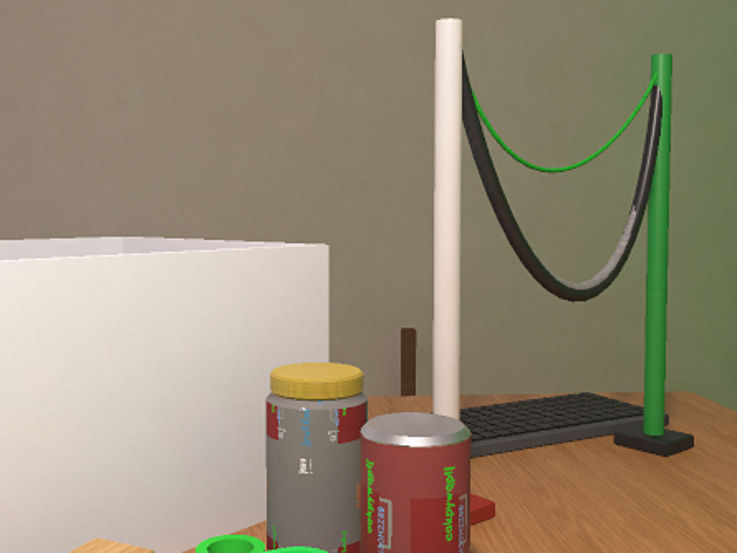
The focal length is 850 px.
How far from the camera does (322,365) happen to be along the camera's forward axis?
24.98 inches

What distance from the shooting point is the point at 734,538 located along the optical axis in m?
0.667

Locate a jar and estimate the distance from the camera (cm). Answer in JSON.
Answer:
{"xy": [315, 457], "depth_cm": 58.2}

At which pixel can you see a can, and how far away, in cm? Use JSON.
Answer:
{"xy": [418, 517], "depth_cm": 48.8}

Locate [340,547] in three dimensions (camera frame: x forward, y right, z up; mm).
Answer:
(592, -20, -187)

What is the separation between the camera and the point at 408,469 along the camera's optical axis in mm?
486

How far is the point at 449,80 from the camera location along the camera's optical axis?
26.22 inches

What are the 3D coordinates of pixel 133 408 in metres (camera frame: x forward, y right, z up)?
(0.583, -0.163, -0.091)

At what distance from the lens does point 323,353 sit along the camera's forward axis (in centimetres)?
73.2

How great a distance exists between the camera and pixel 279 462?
1.941 feet

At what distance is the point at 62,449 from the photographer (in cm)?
54.2

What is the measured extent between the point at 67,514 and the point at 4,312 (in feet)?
0.463

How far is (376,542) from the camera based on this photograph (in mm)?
499
